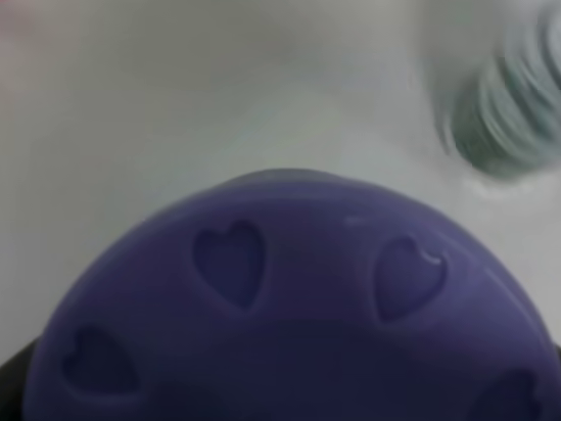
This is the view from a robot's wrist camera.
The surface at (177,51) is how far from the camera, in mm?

357

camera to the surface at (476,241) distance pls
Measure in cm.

34.4

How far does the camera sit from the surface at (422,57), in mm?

356

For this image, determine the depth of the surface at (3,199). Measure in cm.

35.2

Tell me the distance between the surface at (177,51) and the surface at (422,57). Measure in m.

0.141

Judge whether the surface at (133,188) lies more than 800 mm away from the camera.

no

